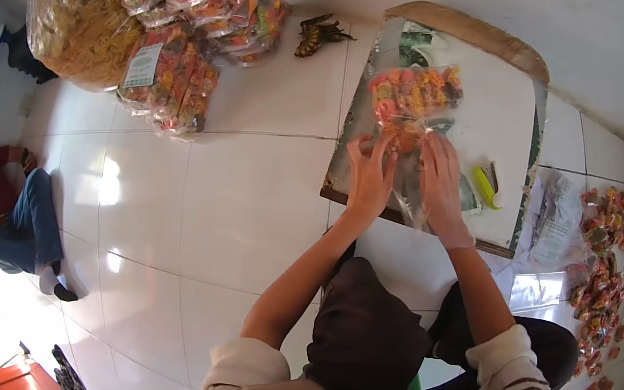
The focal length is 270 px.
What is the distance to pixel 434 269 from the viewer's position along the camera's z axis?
1.928ft

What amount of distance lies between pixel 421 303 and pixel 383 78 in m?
0.520

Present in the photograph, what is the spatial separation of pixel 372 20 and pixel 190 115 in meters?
0.548

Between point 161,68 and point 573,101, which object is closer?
point 161,68

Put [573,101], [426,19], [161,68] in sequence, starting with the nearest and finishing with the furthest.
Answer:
[426,19] → [161,68] → [573,101]

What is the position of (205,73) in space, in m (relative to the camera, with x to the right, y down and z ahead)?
(-0.298, -0.321, 0.645)

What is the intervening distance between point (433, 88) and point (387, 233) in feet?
1.104

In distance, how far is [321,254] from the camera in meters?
0.358

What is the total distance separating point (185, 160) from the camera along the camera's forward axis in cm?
147.1

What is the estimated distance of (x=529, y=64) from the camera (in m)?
0.374

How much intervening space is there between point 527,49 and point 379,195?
430mm

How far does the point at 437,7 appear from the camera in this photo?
0.378 metres

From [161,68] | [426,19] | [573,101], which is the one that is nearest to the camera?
[426,19]

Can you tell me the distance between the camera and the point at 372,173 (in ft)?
1.310

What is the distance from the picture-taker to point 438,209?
37.3 cm

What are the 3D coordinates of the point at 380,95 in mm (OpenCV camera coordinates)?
(109, -163, 416)

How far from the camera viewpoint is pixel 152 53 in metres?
0.465

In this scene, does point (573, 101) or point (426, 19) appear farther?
point (573, 101)

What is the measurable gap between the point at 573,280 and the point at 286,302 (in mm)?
791

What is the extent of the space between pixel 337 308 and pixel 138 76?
59.1 centimetres

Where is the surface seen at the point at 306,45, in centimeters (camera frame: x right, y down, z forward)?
(-2.4, -38.6, 63.4)

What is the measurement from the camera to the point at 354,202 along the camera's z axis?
395 mm
